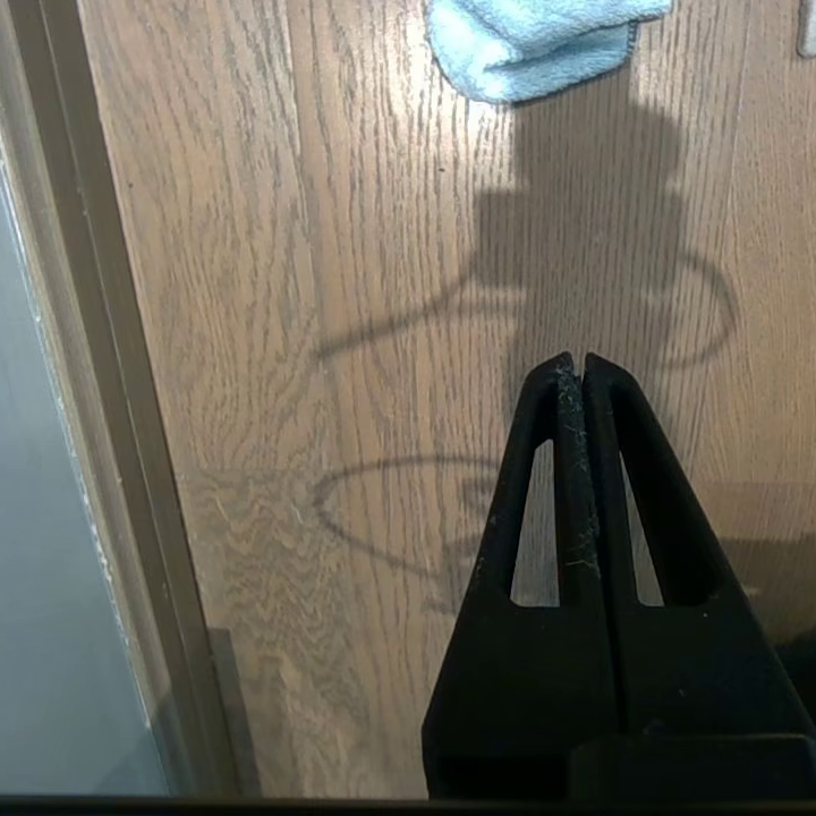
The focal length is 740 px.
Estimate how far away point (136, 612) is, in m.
0.498
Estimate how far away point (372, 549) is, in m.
0.552
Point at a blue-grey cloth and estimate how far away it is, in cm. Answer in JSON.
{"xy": [517, 47], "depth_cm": 38.1}
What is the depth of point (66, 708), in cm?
44.2
